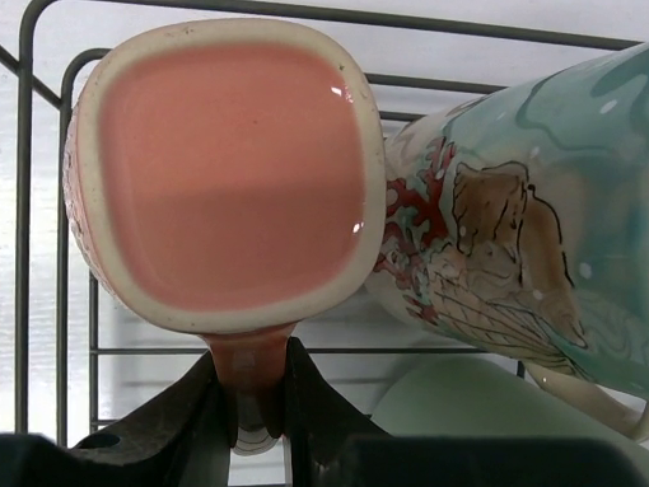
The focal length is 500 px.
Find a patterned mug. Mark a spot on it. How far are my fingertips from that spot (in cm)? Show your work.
Where the fingertips would meet: at (257, 349), depth ~ 14.9 cm
Patterned mug: at (224, 169), depth ~ 9.0 cm
Forward = object depth - fingertip depth = 9.0 - 14.9 = -5.9 cm
Right of the fingertips ~ -0.4 cm
Down from the fingertips ~ -4.0 cm
Total distance = sqrt(forward**2 + right**2 + down**2) = sqrt((-5.9)**2 + (-0.4)**2 + (-4.0)**2) = 7.1 cm
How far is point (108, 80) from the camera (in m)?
0.088
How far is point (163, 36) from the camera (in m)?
0.088
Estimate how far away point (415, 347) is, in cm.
24.3
